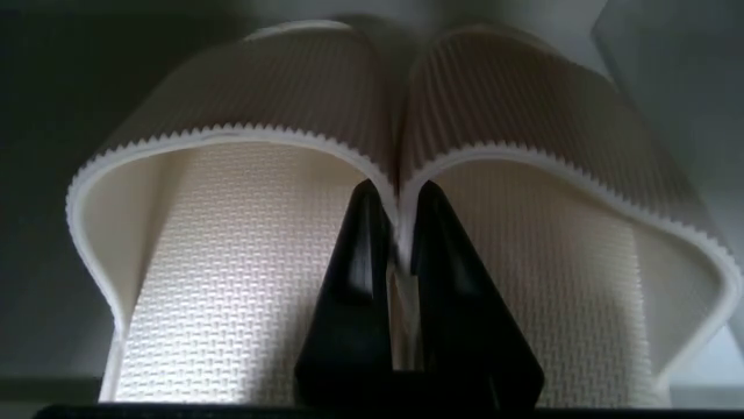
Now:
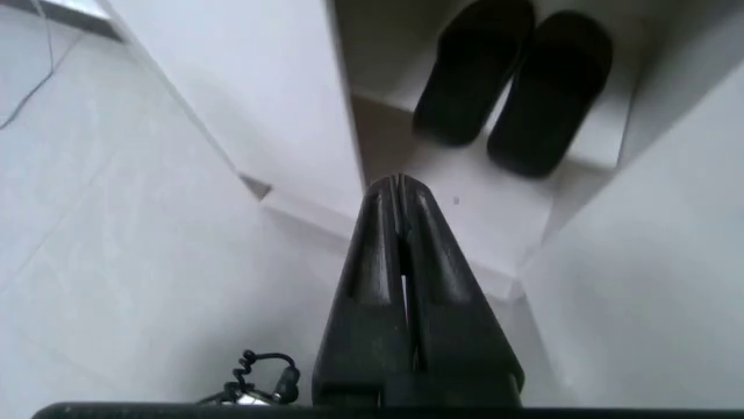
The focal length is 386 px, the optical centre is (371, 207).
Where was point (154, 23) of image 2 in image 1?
out of view
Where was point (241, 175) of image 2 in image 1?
out of view
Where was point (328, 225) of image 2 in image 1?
out of view
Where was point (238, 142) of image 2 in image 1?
out of view
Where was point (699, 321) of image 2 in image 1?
out of view
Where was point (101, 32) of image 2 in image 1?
out of view
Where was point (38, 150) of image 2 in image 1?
out of view
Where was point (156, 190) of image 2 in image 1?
out of view
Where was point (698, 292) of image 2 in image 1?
out of view
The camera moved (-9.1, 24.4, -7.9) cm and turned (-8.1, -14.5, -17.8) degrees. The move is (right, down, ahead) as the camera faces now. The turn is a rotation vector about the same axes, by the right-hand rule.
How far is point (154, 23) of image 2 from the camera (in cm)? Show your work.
Match in image 1: out of view, so can't triangulate
Depth by eye ≈ 40.7 cm
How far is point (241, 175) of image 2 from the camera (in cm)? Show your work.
Match in image 1: out of view, so can't triangulate
Depth by eye ≈ 72.3 cm
